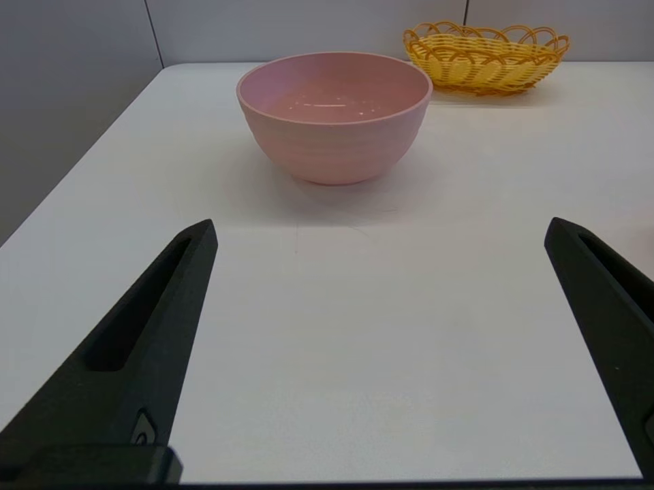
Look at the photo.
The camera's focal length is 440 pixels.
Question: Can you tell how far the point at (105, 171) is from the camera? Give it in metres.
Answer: Around 0.401 m.

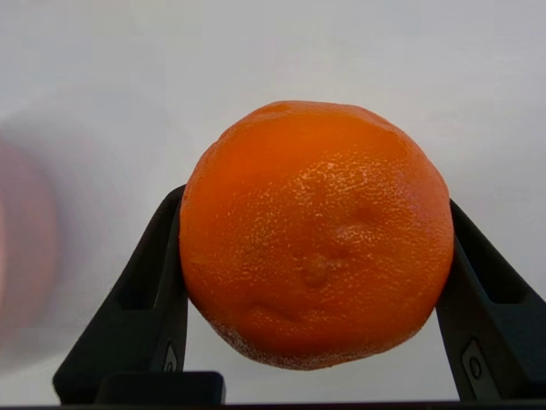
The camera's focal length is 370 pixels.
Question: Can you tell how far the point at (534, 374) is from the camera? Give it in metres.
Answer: Around 0.062 m.

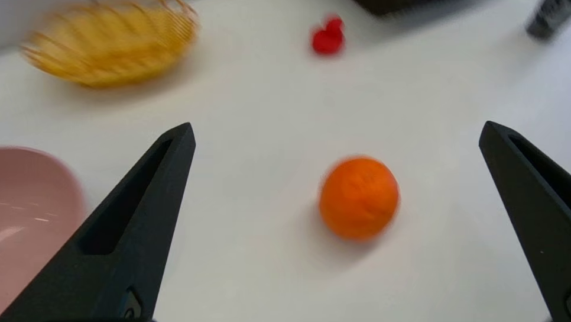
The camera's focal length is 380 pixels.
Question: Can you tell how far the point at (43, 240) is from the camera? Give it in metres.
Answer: Around 0.342 m.

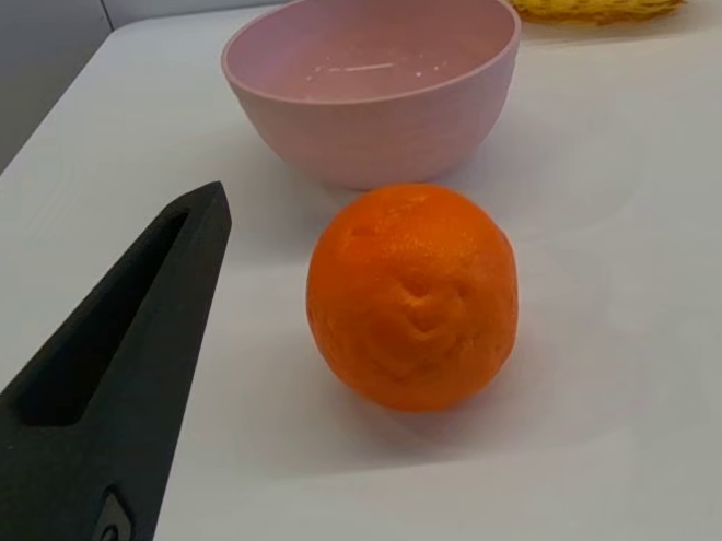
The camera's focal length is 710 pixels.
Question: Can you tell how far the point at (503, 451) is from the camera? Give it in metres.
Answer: Around 0.242 m.

